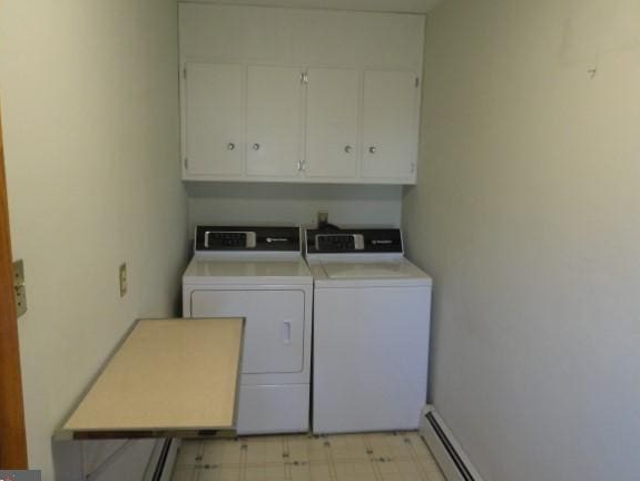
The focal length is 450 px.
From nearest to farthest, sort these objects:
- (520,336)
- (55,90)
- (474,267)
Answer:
(55,90) → (520,336) → (474,267)

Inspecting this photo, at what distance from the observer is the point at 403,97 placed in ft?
8.93

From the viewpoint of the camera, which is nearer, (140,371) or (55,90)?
(55,90)

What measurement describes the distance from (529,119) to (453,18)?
942mm

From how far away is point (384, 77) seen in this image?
106 inches

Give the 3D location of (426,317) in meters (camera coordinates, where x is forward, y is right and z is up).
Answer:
(2.52, 0.59, -0.43)

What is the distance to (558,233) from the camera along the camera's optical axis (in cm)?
151

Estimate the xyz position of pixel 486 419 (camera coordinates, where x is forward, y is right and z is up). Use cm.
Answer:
(199, 72, -77)

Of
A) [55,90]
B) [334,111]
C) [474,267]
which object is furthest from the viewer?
[334,111]

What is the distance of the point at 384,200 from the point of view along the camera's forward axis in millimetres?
3152

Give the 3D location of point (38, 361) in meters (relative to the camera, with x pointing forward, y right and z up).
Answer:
(1.02, -0.64, -0.27)

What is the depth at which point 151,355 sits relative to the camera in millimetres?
1473

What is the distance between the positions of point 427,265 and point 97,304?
6.04 feet

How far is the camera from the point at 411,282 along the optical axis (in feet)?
8.10

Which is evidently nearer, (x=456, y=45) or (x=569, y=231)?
(x=569, y=231)

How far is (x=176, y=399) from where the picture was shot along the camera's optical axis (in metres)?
1.20

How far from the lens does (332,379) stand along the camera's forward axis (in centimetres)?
249

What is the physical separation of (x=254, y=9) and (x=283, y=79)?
1.35 ft

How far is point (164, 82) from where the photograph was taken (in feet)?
7.27

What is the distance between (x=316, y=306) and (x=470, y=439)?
37.7 inches

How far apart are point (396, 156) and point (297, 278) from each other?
1012 millimetres

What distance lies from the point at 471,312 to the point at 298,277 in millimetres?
865

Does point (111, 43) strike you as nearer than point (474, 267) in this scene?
Yes
